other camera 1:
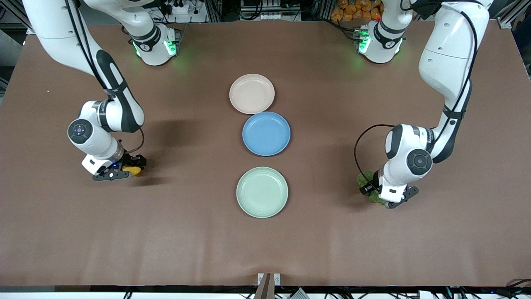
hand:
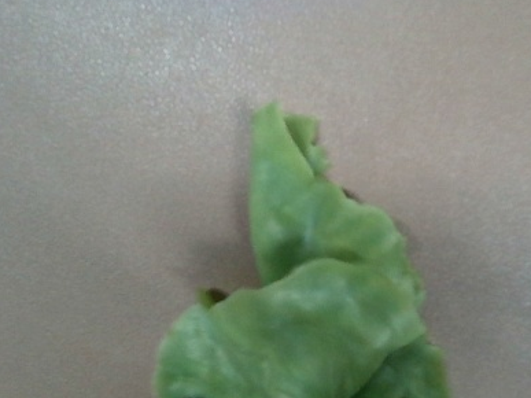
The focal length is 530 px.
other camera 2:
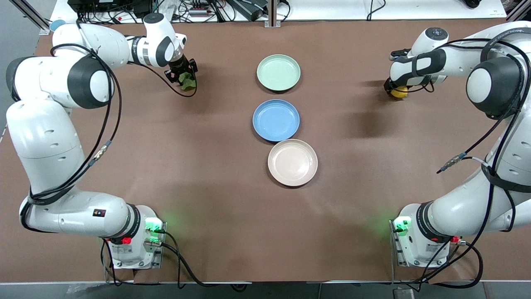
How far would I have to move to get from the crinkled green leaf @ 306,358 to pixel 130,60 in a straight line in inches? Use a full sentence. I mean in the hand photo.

The 3D distance between the crinkled green leaf @ 306,358 and pixel 130,60 comes to 3.4 inches.

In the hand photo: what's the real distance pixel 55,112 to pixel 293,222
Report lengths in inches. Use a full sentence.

The vector from pixel 55,112 to pixel 293,222 has a length of 2.7 inches.

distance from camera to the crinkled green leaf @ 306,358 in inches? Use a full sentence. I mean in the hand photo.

The crinkled green leaf @ 306,358 sits 4.7 inches from the camera.

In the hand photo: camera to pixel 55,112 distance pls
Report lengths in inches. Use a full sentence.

From the lens, pixel 55,112 is about 5.8 inches away.

